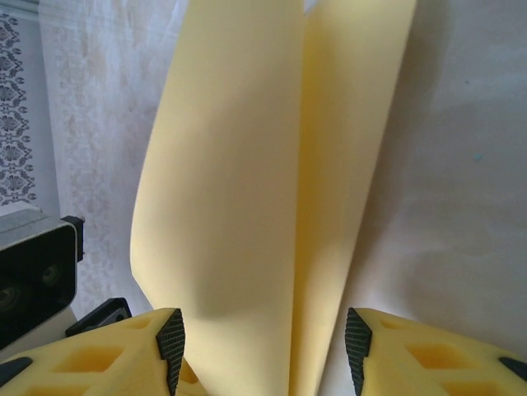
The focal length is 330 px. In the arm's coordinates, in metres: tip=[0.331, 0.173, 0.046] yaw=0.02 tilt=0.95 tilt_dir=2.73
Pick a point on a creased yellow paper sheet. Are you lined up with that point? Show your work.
Creased yellow paper sheet: at (212, 249)
Going straight down, the gripper lands at: (340, 295)
Gap right in the image ≈ -0.036 m
Gap up in the image ≈ 0.015 m
Image right, in the arm's axes = (cos(yaw), sin(yaw)) = (cos(0.02), sin(0.02)) = (1.000, 0.020)
Image up, in the arm's axes = (-sin(yaw), cos(yaw)) = (-0.020, 1.000)
Move = gap right × image right + gap up × image up = -0.036 × (1.000, 0.020) + 0.015 × (-0.020, 1.000) = (-0.036, 0.014) m
Goal = tip + move = (0.331, 0.173) + (-0.036, 0.014) = (0.295, 0.187) m
Distance to move = √((-0.036)² + 0.014²) = 0.039 m
Lined up (within 0.02 m)? 0.039 ≥ 0.02, so no
